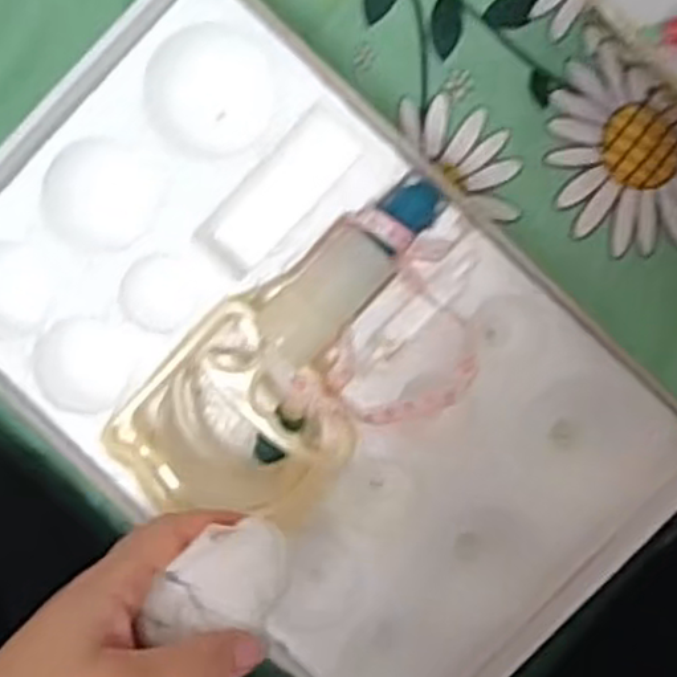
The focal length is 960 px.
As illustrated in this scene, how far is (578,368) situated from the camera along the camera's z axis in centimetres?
50.3

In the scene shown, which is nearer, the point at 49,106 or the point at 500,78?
the point at 49,106

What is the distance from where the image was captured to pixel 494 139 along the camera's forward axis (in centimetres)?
51.6

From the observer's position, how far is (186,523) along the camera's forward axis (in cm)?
38.6

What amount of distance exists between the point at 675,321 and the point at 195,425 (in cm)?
25.9

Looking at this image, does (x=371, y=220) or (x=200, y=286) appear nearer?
(x=371, y=220)

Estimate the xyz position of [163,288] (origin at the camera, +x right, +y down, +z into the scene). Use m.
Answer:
(-0.088, -0.025, 0.484)

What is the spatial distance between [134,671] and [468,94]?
33.6 centimetres

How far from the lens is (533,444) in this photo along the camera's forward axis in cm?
50.8

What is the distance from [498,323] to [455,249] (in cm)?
6.6

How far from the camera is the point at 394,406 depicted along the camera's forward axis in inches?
18.06

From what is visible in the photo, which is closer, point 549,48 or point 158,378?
point 158,378

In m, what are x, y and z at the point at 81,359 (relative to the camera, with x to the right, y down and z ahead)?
(-0.127, 0.011, 0.473)

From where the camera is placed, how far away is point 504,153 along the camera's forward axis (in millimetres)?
517

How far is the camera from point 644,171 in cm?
51.5

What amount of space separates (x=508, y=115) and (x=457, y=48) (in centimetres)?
4.4

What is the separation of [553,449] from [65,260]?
0.877 ft

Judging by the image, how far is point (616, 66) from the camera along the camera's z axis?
52.2cm

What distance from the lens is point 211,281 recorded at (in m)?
0.495

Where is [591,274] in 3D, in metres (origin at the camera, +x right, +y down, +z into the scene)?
(0.134, -0.034, 0.518)

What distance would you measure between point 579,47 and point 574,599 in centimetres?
28.7
